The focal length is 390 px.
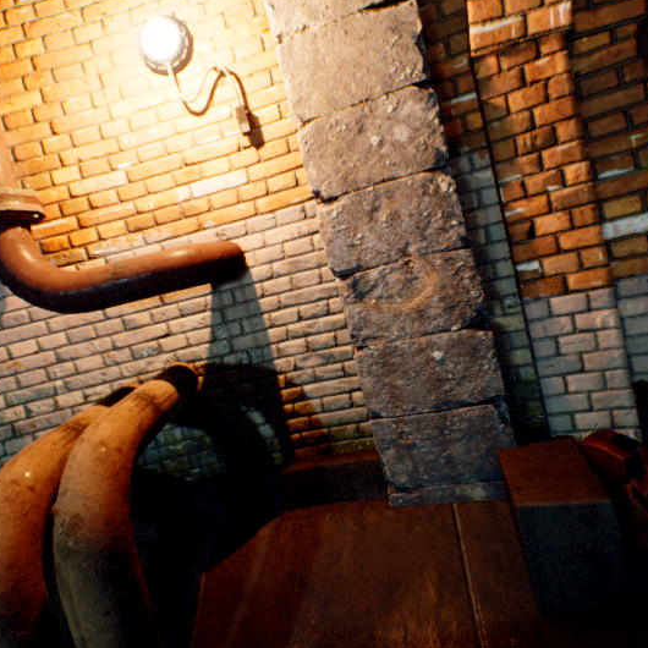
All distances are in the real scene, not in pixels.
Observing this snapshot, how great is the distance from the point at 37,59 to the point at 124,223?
1031 millimetres

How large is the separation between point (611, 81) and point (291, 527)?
105 inches

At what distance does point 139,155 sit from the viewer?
7.09 ft

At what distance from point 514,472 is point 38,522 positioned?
1821 mm

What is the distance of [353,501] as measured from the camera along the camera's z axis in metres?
2.27

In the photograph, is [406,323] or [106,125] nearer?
[406,323]

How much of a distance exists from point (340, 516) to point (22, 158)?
271cm

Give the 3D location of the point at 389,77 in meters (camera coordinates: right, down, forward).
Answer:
(0.30, -1.14, 1.73)

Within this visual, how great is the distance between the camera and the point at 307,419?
7.70 feet

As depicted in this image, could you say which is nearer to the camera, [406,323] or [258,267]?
[406,323]

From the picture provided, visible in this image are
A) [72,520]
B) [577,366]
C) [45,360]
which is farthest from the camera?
[45,360]

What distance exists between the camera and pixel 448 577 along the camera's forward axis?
6.06 feet

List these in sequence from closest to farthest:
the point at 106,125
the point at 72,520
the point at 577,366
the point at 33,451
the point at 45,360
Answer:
the point at 72,520 < the point at 33,451 < the point at 577,366 < the point at 106,125 < the point at 45,360

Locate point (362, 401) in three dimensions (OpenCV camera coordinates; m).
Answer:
(0.22, 0.43, 2.27)

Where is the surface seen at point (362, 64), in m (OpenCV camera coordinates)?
(0.18, -1.21, 1.75)

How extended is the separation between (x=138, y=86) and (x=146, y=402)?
1760mm

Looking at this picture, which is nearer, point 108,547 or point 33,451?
point 108,547

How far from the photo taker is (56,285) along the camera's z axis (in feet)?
6.10

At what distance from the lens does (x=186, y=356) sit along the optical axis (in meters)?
2.34

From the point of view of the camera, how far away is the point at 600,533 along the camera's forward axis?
1.51 metres

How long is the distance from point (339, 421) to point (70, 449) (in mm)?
1329

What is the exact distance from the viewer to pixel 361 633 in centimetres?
177

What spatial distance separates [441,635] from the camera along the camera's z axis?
1.69 meters
